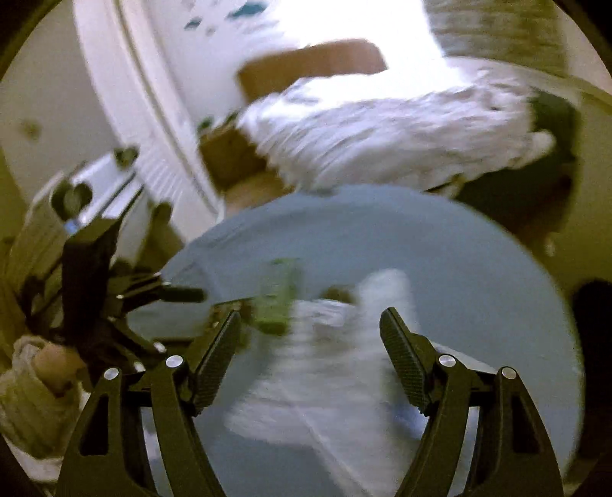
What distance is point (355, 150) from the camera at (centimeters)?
54.2 cm

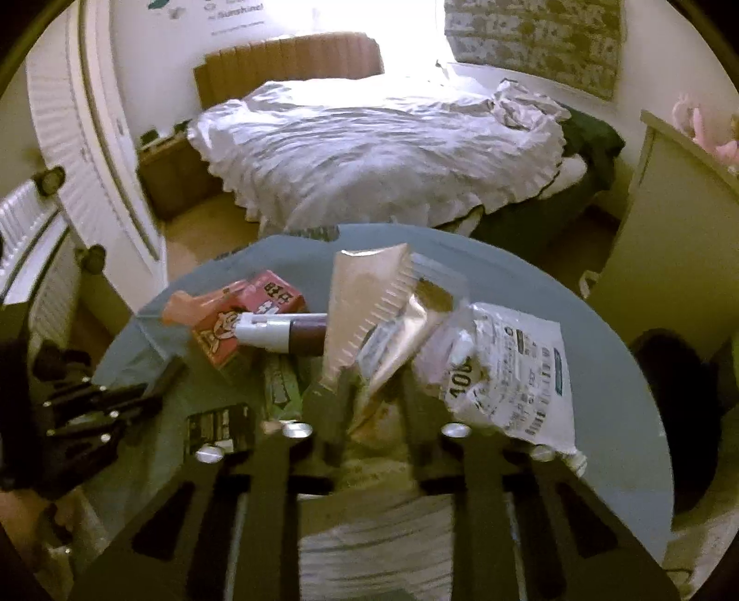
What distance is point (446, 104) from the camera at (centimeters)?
121.6 cm

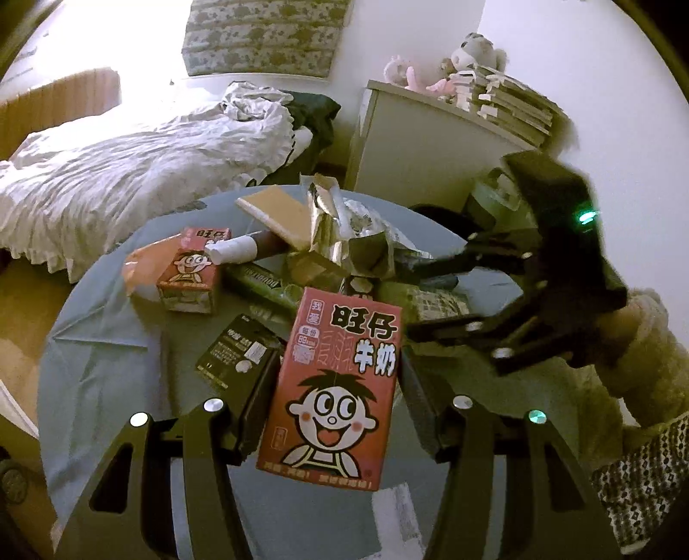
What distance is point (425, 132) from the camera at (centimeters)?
63.8 cm

